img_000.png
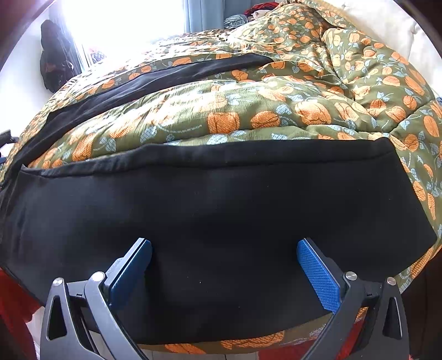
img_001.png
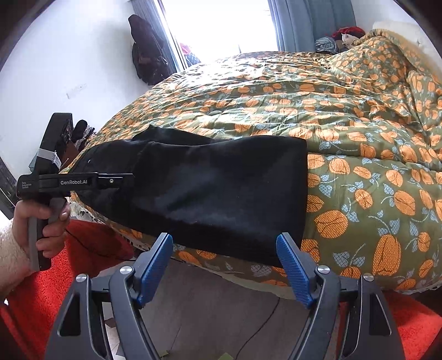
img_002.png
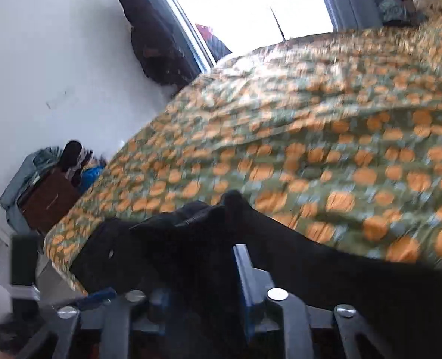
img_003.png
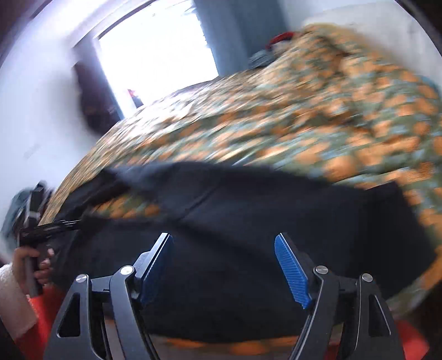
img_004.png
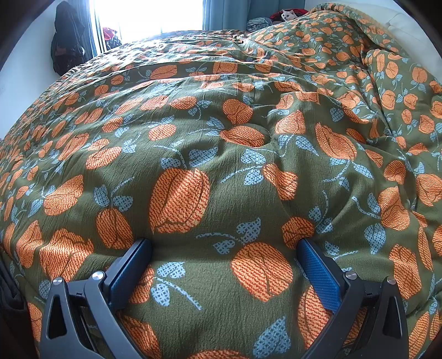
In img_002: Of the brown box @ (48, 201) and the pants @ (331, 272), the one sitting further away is the brown box.
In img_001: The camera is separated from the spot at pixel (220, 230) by 17.9 centimeters.
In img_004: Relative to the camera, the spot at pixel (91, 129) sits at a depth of 15.4 centimeters.
